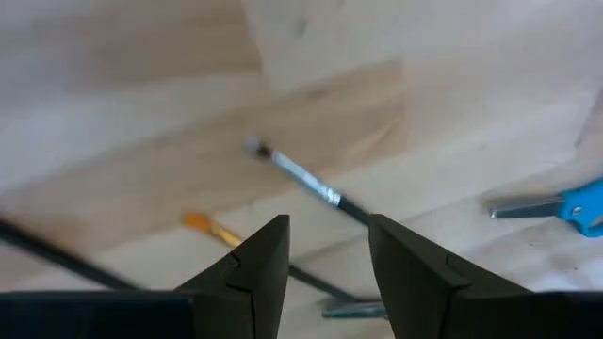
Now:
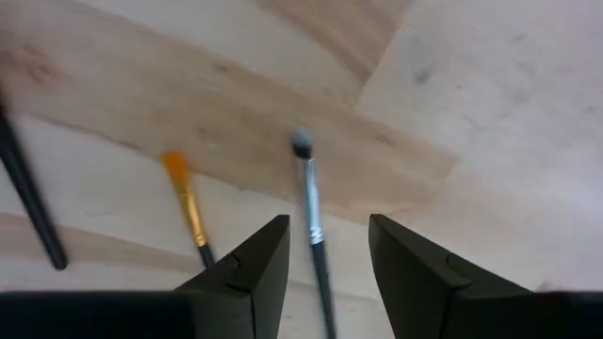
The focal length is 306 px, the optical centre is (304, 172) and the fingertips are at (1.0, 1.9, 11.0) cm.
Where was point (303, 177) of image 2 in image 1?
[282, 169]
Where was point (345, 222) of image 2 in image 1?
[349, 174]
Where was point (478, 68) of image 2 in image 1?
out of view
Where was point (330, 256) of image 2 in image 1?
[361, 204]
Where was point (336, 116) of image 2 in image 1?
[265, 108]
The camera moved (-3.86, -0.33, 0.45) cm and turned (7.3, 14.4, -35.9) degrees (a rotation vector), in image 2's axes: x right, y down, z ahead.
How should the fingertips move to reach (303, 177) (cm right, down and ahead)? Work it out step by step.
Match in image 1: (282, 169)
Lens distortion: small
Without the rotation = (282, 169) rotated by (-7.3, -14.4, 35.9) degrees = (201, 169)
Parallax in x = 201 - 303 = -102 px
Pixels from centre = 201 - 304 = -103 px
Depth = (focal length * move right - pixels from centre * move ahead) / parallax = (306 * (-3.86) - (-103) * 0.45) / (-102) = (-1181.16 - (-46.35)) / (-102) = -1134.81 / (-102) = 11.1 cm
Right of the camera = (x - centre x) * depth / focal length = (303 - 304) * 11.1 / 306 = 0.0 cm
Down from the camera = (y - centre y) * depth / focal length = (177 - 172) * 11.1 / 306 = 0.2 cm
Offset = (right, down, depth) - fingertips = (0.0, 0.2, 11.1) - (1.0, 1.9, 11.0) = (-1.0, -1.7, 0.1) cm
Between the fingers? maybe
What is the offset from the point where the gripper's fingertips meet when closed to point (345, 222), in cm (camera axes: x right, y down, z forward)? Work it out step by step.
Match in image 1: (349, 174)
Lens distortion: small
Without the rotation = (349, 174) rotated by (-7.3, -14.4, 35.9) degrees = (255, 214)
Parallax in x = 255 - 345 = -90 px
Pixels from centre = 255 - 304 = -49 px
Depth = (focal length * move right - pixels from centre * move ahead) / parallax = (306 * (-3.86) - (-49) * 0.45) / (-90) = (-1181.16 - (-22.05)) / (-90) = -1159.11 / (-90) = 12.9 cm
Right of the camera = (x - centre x) * depth / focal length = (345 - 304) * 12.9 / 306 = 1.7 cm
Down from the camera = (y - centre y) * depth / focal length = (222 - 172) * 12.9 / 306 = 2.1 cm
Offset = (right, down, depth) - fingertips = (1.7, 2.1, 12.9) - (1.0, 1.9, 11.0) = (0.7, 0.2, 1.9) cm
Between the fingers? no
